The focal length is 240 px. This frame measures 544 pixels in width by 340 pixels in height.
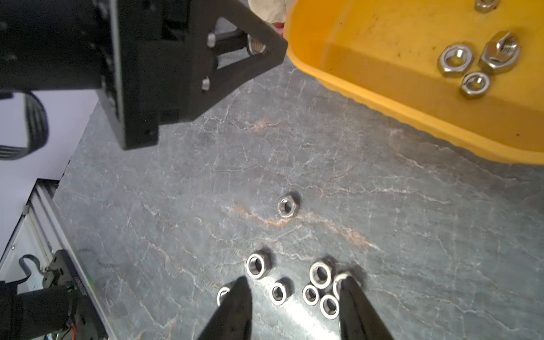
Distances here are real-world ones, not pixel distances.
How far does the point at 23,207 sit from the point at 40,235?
0.111 metres

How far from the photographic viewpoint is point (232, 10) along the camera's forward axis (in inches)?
4.42

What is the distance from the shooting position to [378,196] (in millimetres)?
217

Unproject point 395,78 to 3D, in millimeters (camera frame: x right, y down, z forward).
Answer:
(120, -82, 218)

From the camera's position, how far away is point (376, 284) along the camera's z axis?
208mm

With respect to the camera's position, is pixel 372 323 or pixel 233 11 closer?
pixel 372 323

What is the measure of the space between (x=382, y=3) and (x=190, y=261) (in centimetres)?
35.7

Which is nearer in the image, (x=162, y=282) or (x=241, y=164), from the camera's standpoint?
(x=241, y=164)

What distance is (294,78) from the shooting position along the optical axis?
281 mm

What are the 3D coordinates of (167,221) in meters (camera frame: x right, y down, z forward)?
(-0.144, 0.066, 0.356)

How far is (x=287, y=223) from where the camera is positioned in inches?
10.25

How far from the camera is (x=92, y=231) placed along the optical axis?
0.450 m

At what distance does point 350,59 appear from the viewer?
245 millimetres

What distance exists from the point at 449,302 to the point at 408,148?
0.118 meters

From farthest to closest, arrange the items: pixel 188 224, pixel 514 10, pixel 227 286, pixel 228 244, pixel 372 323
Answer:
pixel 188 224 > pixel 228 244 > pixel 227 286 > pixel 514 10 > pixel 372 323

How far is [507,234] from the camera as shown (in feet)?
0.546

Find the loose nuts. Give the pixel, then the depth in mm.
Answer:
[321,273], 234 mm

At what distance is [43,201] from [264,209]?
55.6cm
